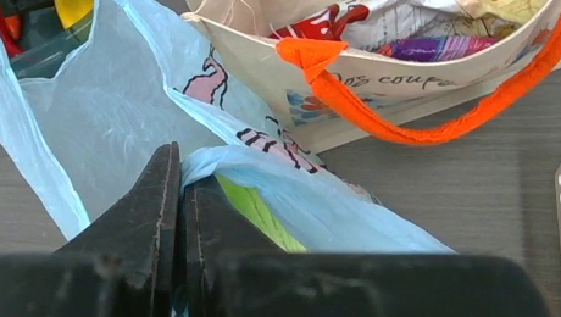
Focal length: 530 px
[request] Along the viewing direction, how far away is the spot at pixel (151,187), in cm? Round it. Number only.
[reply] 11
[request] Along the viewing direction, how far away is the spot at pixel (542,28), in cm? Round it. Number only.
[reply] 32
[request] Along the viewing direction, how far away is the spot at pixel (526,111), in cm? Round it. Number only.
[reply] 51
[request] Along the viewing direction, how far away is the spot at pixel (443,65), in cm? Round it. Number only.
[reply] 30
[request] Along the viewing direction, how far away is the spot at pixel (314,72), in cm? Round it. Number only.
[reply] 31
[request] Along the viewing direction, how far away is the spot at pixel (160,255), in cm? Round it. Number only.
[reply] 8
